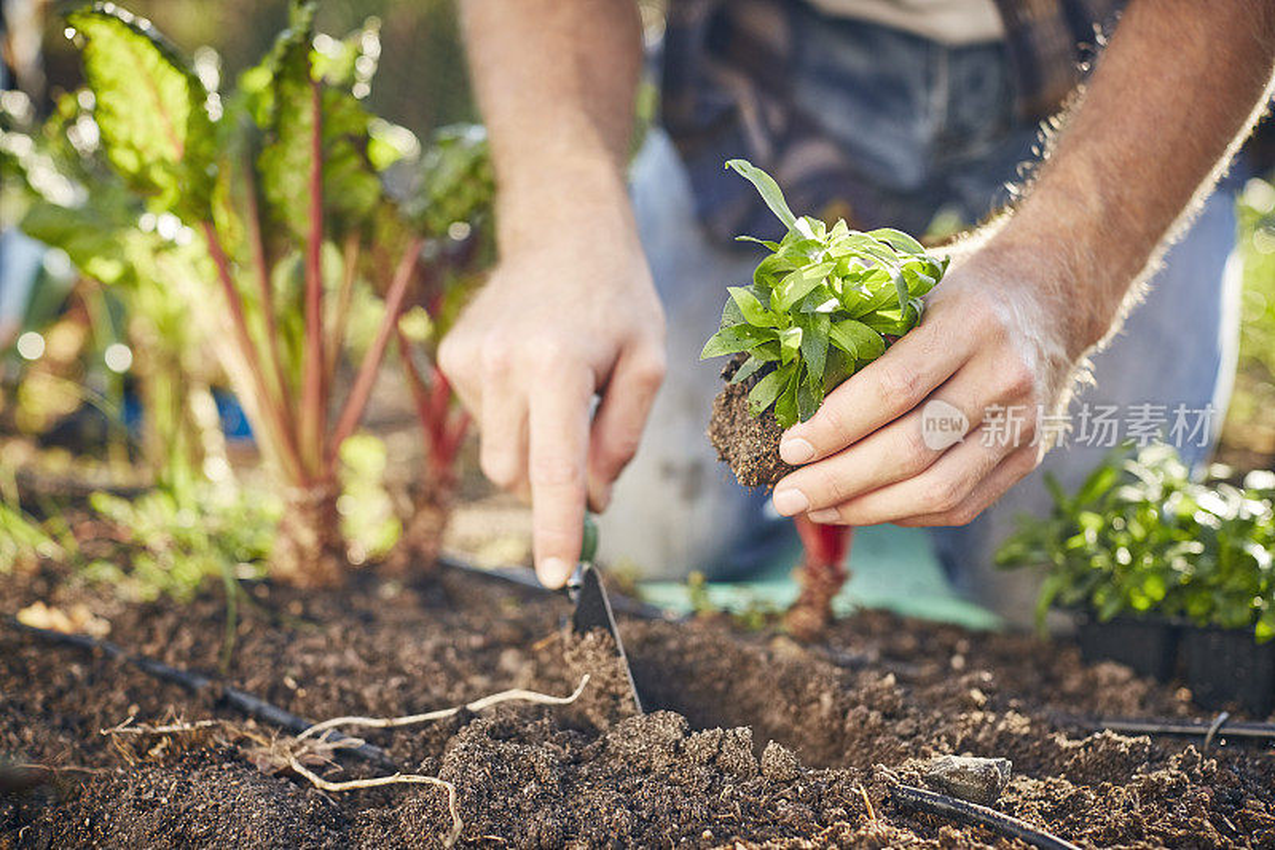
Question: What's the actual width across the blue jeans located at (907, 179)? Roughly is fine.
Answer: 43 centimeters

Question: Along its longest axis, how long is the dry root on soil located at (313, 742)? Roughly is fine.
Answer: 19 centimeters

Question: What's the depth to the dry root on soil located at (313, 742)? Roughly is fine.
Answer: 48 centimeters

